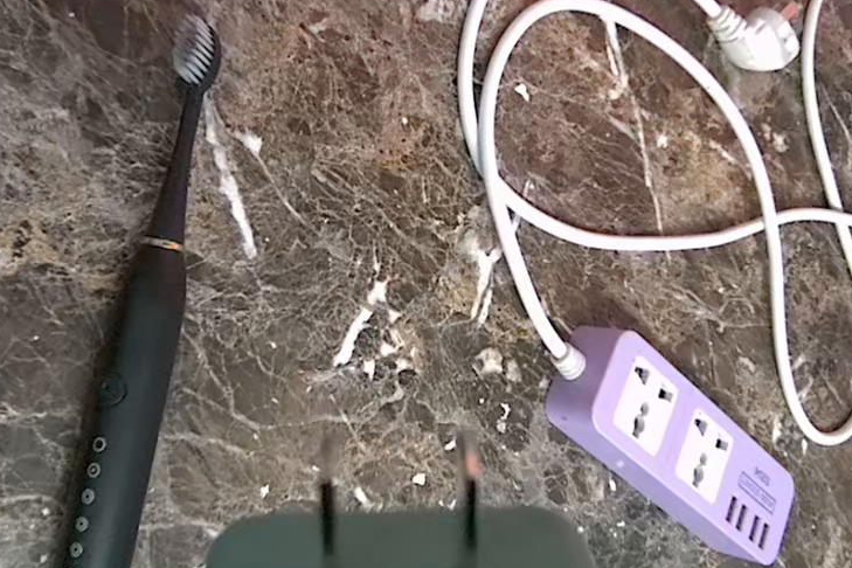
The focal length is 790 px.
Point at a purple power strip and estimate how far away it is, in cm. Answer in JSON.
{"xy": [634, 411], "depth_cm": 36.7}
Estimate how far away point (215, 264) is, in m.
0.297
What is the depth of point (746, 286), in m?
0.466
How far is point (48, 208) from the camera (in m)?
0.267
